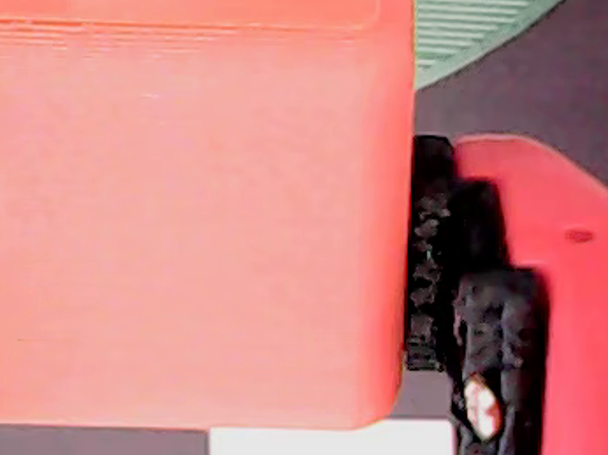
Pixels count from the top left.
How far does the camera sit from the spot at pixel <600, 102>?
4in
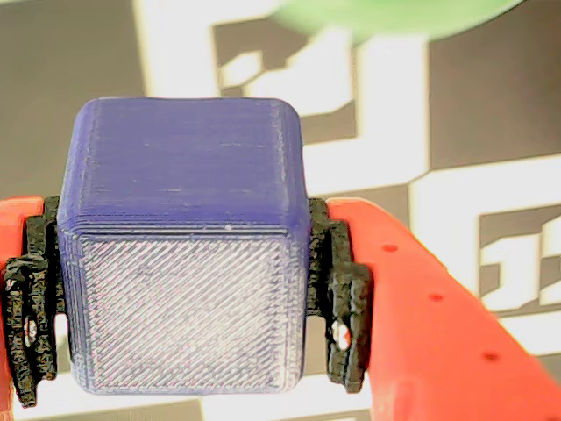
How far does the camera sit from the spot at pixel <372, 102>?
6in
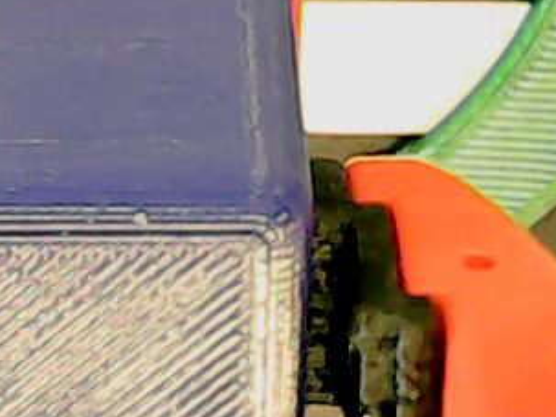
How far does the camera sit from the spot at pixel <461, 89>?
3in
